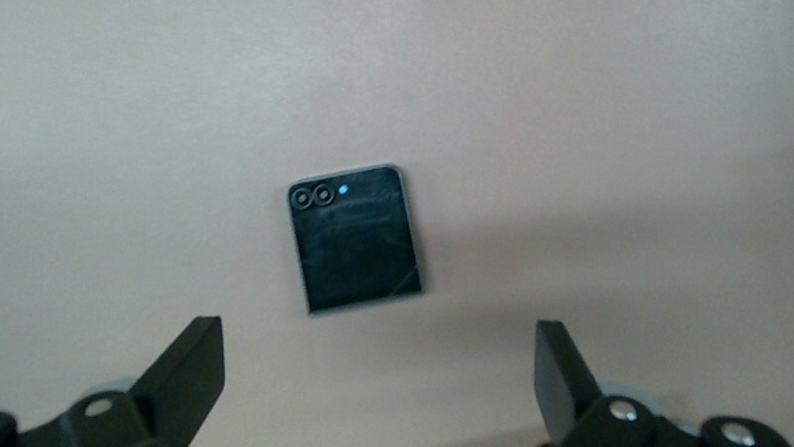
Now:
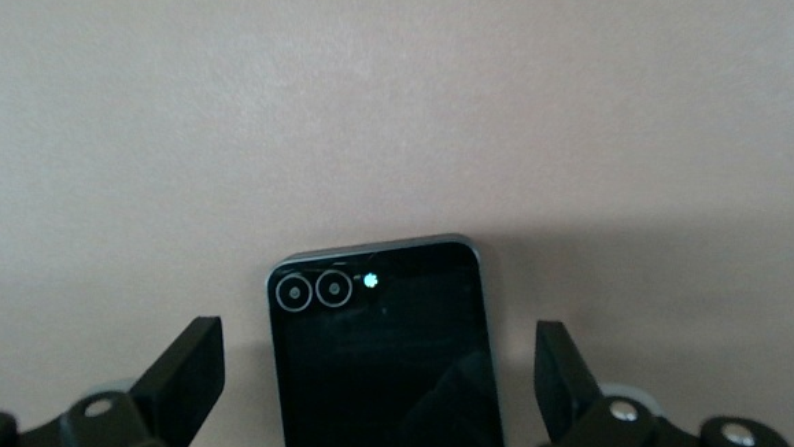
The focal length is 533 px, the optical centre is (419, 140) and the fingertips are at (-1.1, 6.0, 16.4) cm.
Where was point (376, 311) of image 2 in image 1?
[347, 206]
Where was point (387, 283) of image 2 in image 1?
[352, 190]
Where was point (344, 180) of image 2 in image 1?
[326, 138]
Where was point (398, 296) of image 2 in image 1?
[359, 198]
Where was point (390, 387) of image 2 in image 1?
[358, 248]
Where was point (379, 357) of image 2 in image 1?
[351, 232]
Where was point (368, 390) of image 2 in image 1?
[346, 250]
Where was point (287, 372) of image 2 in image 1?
[302, 242]
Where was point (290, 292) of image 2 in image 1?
[299, 198]
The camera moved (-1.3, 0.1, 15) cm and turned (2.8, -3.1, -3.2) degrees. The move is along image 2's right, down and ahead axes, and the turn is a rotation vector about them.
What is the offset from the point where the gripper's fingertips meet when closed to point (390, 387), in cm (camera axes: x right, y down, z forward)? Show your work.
Same point in image 1: (358, 248)
Lens distortion: small
Without the rotation = (358, 248) rotated by (-2.8, 3.1, 3.2) degrees = (380, 272)
Shift in y = 272 - 387 = -115 px
Pixels from centre = 272 - 140 = 132 px
Depth = (focal length * move down - pixels from centre * move ahead) / shift = (533 * 0.1 - 132 * 15) / (-115) = (53.3 - 1980) / (-115) = -1926.7 / (-115) = 16.8 cm
Right of the camera = (x - centre x) * depth / focal length = (390 - 419) * 16.8 / 533 = -0.9 cm
Down from the camera = (y - centre y) * depth / focal length = (387 - 140) * 16.8 / 533 = 7.8 cm
Offset = (right, down, depth) - fingertips = (-0.9, 7.8, 16.8) - (-1.1, 6.0, 16.4) = (0.2, 1.8, 0.4) cm
Would closing now pinch that exact spot? no
